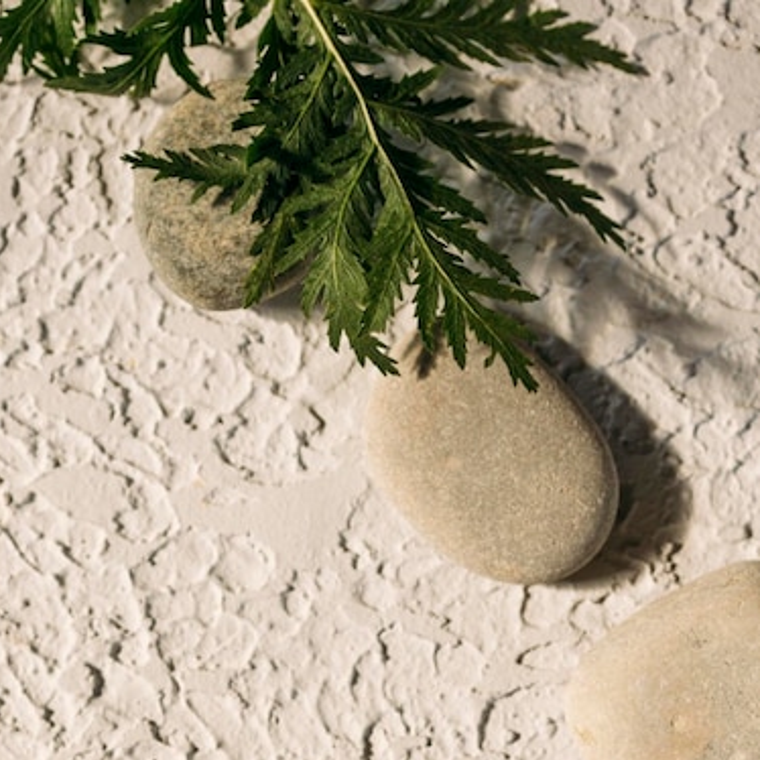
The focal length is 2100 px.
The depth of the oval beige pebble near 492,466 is 471 mm.
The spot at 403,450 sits 471 mm from the camera.
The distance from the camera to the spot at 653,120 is 475 mm.
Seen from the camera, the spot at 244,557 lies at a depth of 484 mm.
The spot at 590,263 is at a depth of 477 mm.
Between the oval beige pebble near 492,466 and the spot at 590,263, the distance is 52 mm.
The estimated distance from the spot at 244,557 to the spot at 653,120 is 136 mm.
